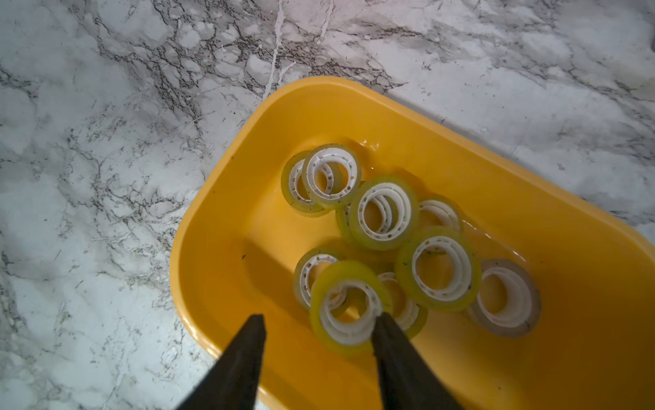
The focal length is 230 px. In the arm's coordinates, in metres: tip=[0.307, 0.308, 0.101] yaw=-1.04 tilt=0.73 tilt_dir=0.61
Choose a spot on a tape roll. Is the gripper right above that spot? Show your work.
Tape roll: pixel (515, 320)
Where the gripper would land: (326, 316)
Offset right in the image: about 0.123 m
Offset up in the image: about -0.006 m
Image right, in the arm's axes = (cos(yaw), sin(yaw)) = (cos(-1.04), sin(-1.04)) = (0.506, -0.862)
Image up, in the arm's axes = (-sin(yaw), cos(yaw)) = (0.862, 0.506)
Move = offset right * image right + offset up * image up = 0.123 * (0.506, -0.862) + (-0.006) * (0.862, 0.506) = (0.057, -0.109) m
New position = tip + move = (0.307, 0.308) + (0.057, -0.109) = (0.364, 0.199) m
Length of the move = sqrt(0.057^2 + (-0.109)^2) = 0.123 m
Lined up (within 0.02 m)? 0.123 >= 0.02, so no
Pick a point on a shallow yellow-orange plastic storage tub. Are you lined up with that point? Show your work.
Shallow yellow-orange plastic storage tub: pixel (583, 362)
Where the gripper would land: (326, 316)
Offset right in the image: about 0.151 m
Offset up in the image: about -0.025 m
Image right, in the arm's axes = (cos(yaw), sin(yaw)) = (cos(-1.04), sin(-1.04)) = (0.506, -0.862)
Image up, in the arm's axes = (-sin(yaw), cos(yaw)) = (0.862, 0.506)
Move = offset right * image right + offset up * image up = 0.151 * (0.506, -0.862) + (-0.025) * (0.862, 0.506) = (0.055, -0.143) m
New position = tip + move = (0.307, 0.308) + (0.055, -0.143) = (0.362, 0.165) m
Length of the move = sqrt(0.055^2 + (-0.143)^2) = 0.153 m
Lined up (within 0.02 m)? 0.153 >= 0.02, so no
